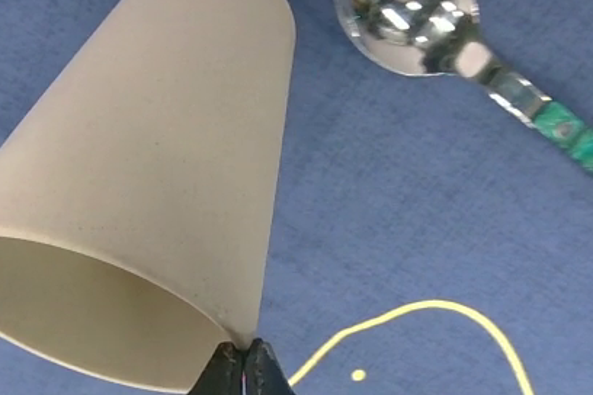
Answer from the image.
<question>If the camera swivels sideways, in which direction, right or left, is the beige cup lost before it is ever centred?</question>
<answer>right</answer>
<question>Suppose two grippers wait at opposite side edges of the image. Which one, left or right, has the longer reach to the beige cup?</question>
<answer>right</answer>
